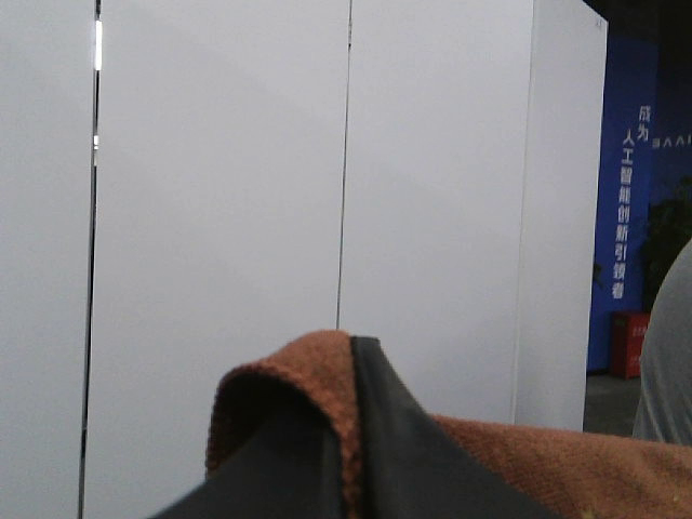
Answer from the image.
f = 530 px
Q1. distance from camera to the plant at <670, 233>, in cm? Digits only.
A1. 531.8

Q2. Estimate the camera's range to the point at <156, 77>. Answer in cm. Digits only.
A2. 80.1

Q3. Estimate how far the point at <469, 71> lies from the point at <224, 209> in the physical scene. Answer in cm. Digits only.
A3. 54.7

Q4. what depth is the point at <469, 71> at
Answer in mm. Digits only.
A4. 1041

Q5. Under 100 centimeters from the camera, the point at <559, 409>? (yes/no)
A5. No

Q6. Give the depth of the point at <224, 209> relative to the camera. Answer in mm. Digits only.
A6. 866

